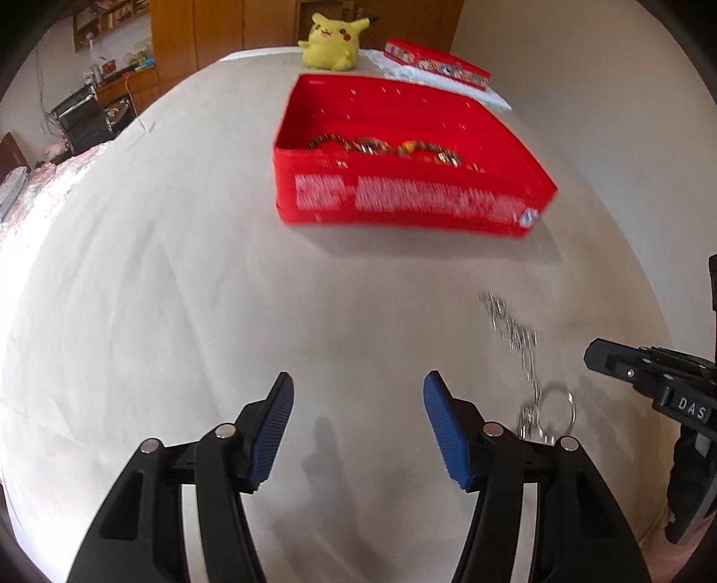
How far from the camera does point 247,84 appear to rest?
382 mm

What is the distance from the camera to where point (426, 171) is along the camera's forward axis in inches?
6.80

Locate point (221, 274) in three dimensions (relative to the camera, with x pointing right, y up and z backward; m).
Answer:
(-0.099, 0.022, -0.179)

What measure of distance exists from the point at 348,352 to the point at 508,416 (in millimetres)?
117

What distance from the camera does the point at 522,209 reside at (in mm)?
207

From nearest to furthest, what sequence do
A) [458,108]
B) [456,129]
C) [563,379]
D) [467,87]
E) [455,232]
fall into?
[563,379]
[455,232]
[458,108]
[456,129]
[467,87]

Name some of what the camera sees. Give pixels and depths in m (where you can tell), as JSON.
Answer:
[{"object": "white towel", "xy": [423, 77], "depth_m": 0.461}, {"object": "yellow Pikachu plush", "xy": [334, 43]}, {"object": "red tray", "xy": [403, 202], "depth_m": 0.198}, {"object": "ring", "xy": [573, 410]}]

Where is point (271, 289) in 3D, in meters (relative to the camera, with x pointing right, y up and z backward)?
(-0.059, 0.010, -0.179)

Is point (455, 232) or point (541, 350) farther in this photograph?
point (455, 232)

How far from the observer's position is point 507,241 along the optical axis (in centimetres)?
23.7

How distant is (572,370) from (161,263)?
351mm

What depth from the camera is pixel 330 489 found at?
12.5 cm

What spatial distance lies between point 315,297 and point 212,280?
77mm

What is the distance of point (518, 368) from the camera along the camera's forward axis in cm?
17.4

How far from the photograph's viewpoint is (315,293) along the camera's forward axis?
182 millimetres

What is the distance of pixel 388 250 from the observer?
20.9 cm

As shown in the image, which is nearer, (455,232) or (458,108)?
(455,232)

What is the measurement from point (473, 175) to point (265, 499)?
0.825ft
